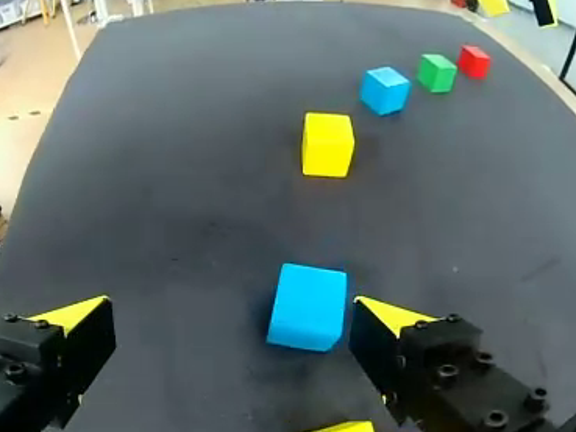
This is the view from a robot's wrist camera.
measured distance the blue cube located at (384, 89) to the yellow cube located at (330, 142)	10 cm
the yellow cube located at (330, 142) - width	3 cm
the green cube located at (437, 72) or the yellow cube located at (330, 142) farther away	the green cube
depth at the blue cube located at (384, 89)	25 cm
